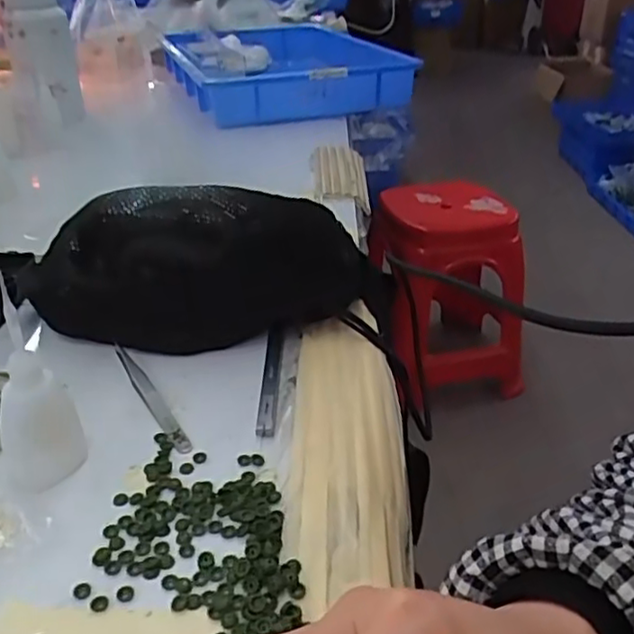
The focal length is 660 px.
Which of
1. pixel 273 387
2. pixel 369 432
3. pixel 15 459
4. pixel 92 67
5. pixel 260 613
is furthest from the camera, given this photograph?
pixel 92 67

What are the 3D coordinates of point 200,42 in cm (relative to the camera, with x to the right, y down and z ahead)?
(-22.8, -53.5, 128.9)

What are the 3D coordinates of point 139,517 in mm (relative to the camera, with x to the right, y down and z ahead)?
(-97, 109, 359)

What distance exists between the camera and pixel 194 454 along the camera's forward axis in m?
0.402

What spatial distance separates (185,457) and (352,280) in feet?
0.676

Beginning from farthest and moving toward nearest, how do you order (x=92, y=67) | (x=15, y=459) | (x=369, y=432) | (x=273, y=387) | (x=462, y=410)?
(x=462, y=410), (x=92, y=67), (x=273, y=387), (x=369, y=432), (x=15, y=459)

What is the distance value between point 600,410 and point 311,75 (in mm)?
1200

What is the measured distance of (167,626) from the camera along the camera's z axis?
30.7 centimetres

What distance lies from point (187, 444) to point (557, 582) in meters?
0.234

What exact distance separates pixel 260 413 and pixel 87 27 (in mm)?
1851

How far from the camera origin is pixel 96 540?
1.132 feet

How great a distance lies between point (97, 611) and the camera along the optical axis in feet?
1.024

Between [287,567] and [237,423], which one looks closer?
[287,567]

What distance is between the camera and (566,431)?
5.660 feet

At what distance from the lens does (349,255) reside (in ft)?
1.716

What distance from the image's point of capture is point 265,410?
16.74 inches

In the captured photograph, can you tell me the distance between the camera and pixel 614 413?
1.733m

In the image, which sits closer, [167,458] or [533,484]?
[167,458]

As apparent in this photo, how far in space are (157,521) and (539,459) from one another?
152.0 cm

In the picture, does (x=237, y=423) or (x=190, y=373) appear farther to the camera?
(x=190, y=373)

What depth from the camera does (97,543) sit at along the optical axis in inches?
13.53

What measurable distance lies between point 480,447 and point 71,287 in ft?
4.675

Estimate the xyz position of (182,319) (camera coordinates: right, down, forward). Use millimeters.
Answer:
(-98, 2, 479)
